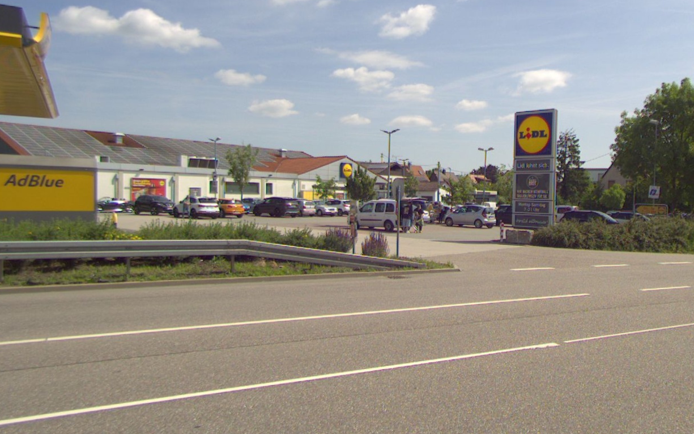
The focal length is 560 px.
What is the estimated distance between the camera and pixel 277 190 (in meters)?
69.7

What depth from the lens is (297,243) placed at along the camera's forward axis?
1417 centimetres

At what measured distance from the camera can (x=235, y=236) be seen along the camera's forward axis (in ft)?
39.8

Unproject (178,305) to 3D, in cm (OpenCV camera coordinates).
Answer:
(-247, 127, 868)

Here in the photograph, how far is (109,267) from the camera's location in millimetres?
11581

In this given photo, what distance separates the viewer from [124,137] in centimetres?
7273

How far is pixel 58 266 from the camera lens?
11539mm

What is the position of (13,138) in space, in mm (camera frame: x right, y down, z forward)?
(-32787, -7571, 59986)

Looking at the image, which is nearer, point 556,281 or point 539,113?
point 556,281

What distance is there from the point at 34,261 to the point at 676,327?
11863 mm

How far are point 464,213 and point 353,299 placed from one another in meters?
31.8

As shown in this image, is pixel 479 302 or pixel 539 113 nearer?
pixel 479 302

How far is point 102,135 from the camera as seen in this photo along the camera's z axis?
70.6m

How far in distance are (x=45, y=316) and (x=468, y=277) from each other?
7.66 m

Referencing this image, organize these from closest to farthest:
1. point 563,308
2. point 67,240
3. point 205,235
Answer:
point 563,308 → point 67,240 → point 205,235

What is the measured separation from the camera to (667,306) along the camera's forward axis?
847cm

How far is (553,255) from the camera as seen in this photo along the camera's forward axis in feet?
56.9

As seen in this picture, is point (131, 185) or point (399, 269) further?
point (131, 185)

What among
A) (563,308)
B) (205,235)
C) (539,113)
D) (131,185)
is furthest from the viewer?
(131,185)

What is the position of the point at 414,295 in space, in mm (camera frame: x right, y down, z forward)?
(1206, 1312, 9715)

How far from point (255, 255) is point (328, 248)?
2198 mm

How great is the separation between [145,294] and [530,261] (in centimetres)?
1012

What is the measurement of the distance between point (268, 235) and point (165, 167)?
47.4 m
